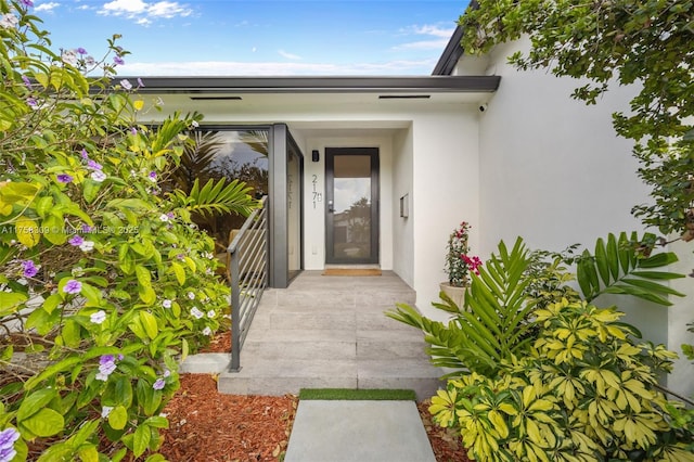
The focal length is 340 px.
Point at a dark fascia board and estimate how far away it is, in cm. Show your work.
Position in the image: (319, 86)
Edges: (114, 82), (498, 82)
Apparent span = 498 − 114 = 384 px
True span ≈ 428.6 cm
Distance = focal length × true span / apparent span = 340 × 428.6 / 384 = 379.5 cm
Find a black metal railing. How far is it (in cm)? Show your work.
Position in the image: (246, 277)
Edges: (233, 370), (264, 196)
Apparent span = √((264 − 233)² + (370 − 196)²) = 177 px
True span ≈ 181.3 cm
Distance = focal length × true span / apparent span = 340 × 181.3 / 177 = 348.3 cm
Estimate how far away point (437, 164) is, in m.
4.362
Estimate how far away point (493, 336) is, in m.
2.325
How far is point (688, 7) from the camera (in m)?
1.463
